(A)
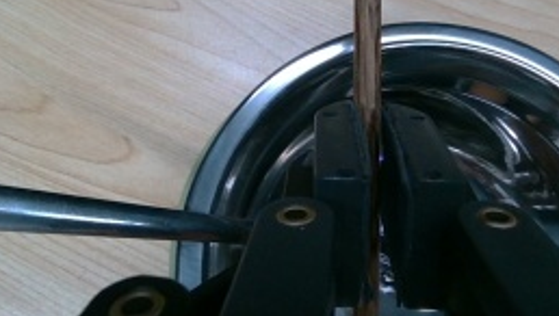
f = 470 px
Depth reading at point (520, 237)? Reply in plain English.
Roughly 0.064 metres.
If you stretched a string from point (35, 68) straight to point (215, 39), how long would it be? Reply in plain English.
0.075 metres
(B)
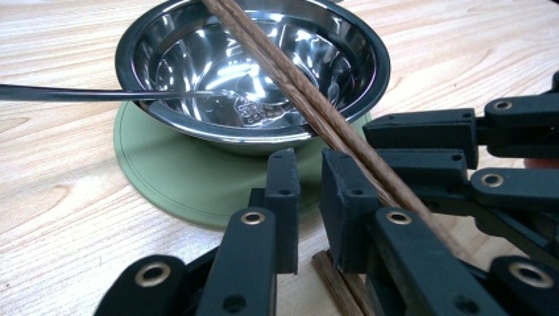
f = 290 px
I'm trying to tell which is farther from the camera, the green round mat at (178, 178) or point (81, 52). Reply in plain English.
I'd go with point (81, 52).
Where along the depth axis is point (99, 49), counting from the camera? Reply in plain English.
Maybe 0.223 metres.
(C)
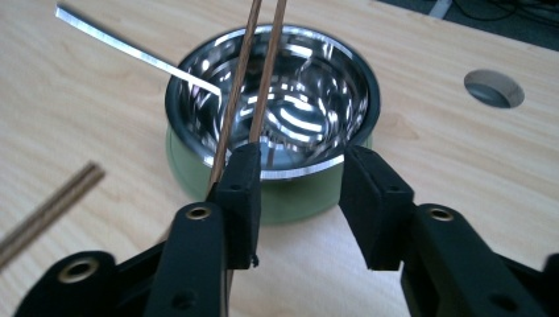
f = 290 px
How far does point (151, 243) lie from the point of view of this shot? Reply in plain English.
About 0.183 metres from the camera.
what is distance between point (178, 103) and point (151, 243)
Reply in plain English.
Just about 0.091 metres.
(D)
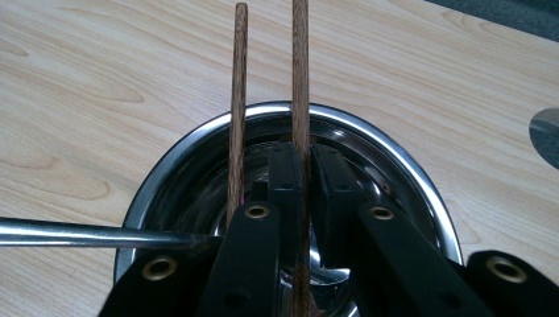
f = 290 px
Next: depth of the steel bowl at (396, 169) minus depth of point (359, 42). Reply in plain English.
-0.089 metres.
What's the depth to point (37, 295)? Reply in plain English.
I'd say 0.153 metres.
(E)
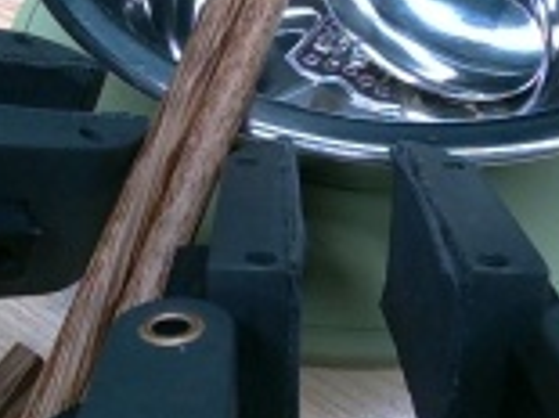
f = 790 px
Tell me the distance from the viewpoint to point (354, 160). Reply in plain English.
Looks like 0.104 metres.
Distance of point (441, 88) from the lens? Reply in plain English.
Looks like 0.173 metres.
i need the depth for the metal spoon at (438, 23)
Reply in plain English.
It's roughly 0.177 metres from the lens.
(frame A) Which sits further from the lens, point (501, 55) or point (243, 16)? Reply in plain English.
That would be point (243, 16).
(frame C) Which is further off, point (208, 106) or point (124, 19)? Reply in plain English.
I think point (124, 19).
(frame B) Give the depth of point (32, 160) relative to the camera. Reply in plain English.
The depth is 0.158 metres.
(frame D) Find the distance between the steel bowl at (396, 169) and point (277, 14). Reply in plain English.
I get 0.165 metres.
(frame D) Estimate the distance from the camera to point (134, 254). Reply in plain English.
Close to 0.113 metres.
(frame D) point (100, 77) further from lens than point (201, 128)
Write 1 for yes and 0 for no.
1
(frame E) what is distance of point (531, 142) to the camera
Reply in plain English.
Roughly 0.108 metres from the viewpoint.
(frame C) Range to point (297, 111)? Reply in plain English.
Around 0.223 metres.
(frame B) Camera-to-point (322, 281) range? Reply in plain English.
Maybe 0.128 metres.
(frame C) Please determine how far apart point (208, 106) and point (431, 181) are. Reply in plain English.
About 0.169 metres apart.
